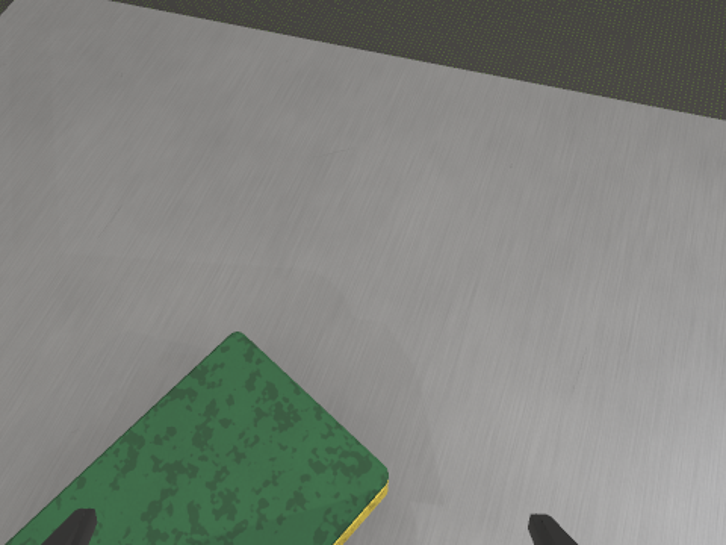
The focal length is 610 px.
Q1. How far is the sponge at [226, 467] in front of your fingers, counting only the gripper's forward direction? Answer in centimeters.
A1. 2.7 centimeters.

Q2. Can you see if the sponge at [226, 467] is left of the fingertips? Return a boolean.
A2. True

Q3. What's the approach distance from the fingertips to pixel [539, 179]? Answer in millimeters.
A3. 124 millimeters.

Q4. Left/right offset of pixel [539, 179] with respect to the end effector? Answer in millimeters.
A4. Right 86 millimeters.

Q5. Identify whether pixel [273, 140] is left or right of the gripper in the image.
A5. Left.

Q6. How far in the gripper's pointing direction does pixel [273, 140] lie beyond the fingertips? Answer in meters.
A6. 0.153 meters.

